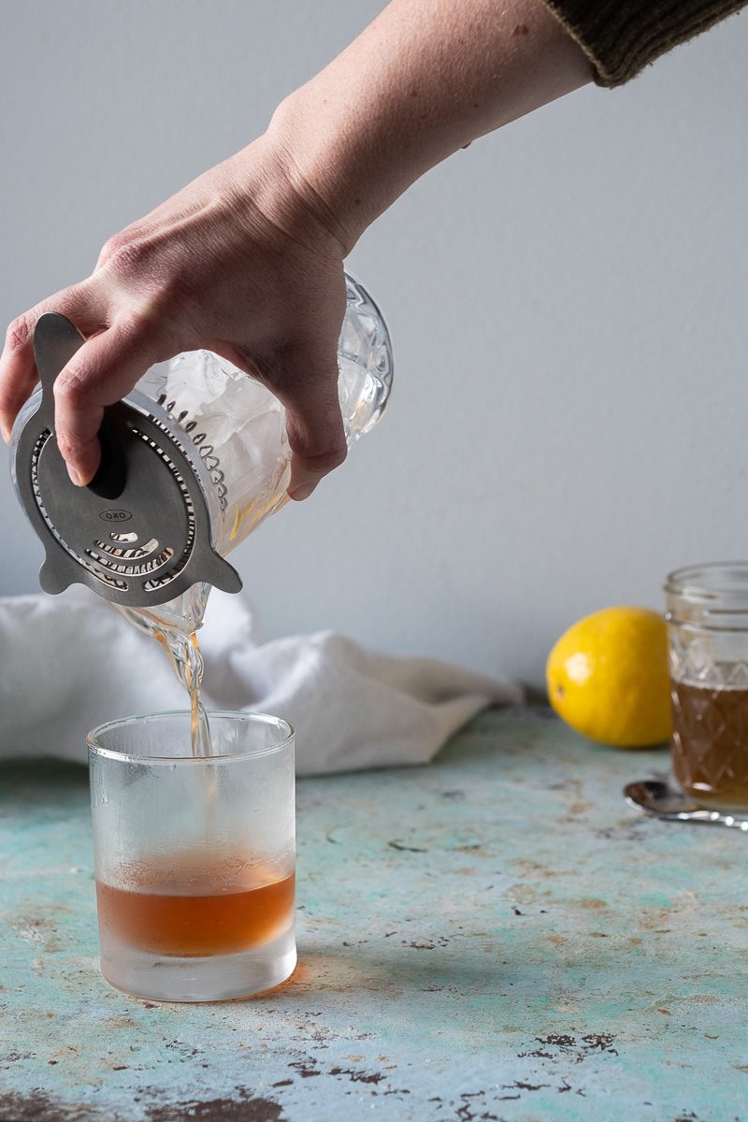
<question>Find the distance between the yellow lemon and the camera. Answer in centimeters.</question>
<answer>89.7 cm.</answer>
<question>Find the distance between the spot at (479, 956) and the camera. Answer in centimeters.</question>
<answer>65.1 cm.</answer>
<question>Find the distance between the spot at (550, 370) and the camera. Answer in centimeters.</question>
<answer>98.2 cm.</answer>
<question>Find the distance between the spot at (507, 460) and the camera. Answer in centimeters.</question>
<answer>99.7 cm.</answer>
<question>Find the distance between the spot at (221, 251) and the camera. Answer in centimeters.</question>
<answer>58.3 cm.</answer>
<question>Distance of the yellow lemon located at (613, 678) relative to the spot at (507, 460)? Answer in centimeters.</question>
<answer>15.1 cm.</answer>
